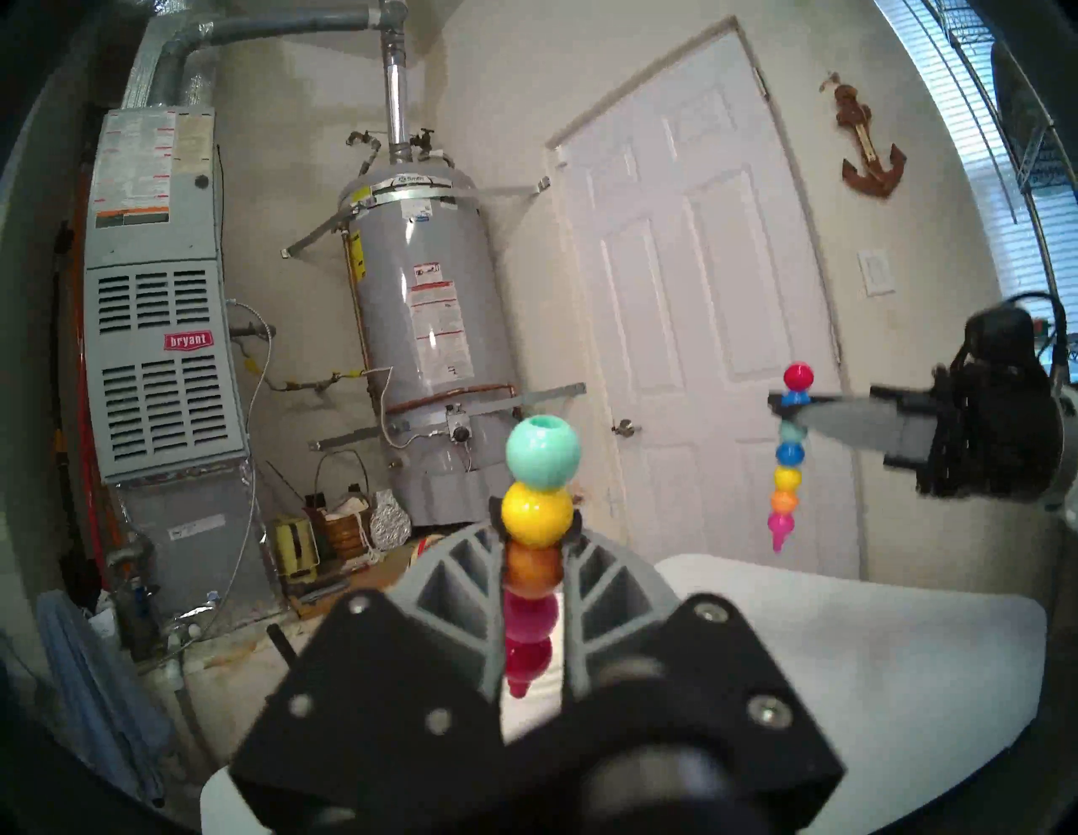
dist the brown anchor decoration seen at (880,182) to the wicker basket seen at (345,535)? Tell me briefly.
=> Roughly 184 cm.
